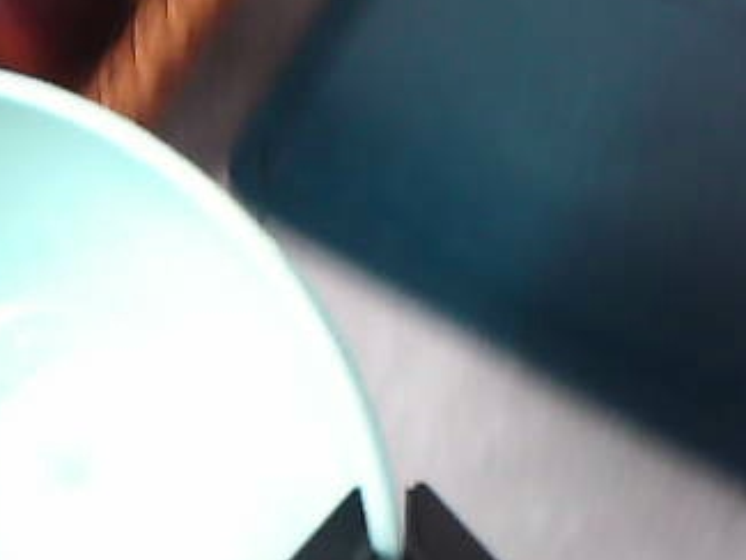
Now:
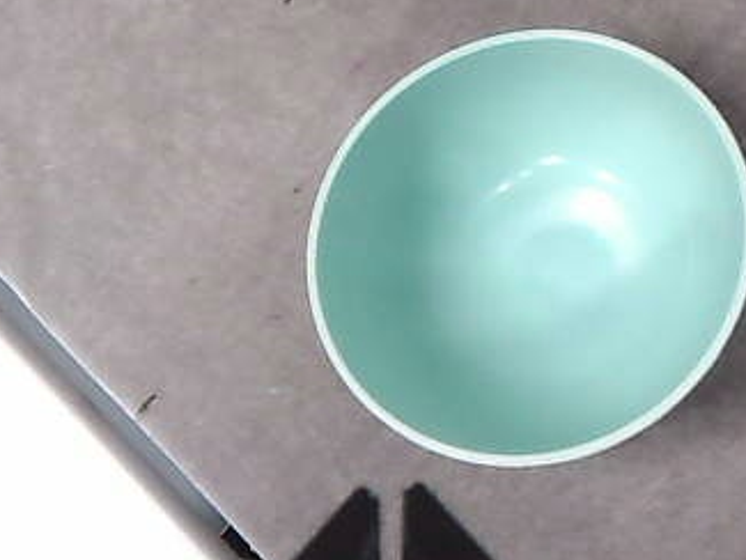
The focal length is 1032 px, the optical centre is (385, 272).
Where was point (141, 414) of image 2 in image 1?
out of view
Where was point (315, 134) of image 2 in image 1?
hidden
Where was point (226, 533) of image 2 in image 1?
out of view
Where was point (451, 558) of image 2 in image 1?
on the gripper
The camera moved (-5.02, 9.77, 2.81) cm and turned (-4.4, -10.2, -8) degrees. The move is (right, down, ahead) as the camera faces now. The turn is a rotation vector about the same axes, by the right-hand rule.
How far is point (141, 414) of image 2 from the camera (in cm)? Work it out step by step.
Same point in image 1: out of view, so can't triangulate
Depth ~ 36.1 cm
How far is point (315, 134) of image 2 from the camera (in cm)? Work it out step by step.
Same point in image 1: hidden, so can't triangulate
Depth ~ 36.7 cm
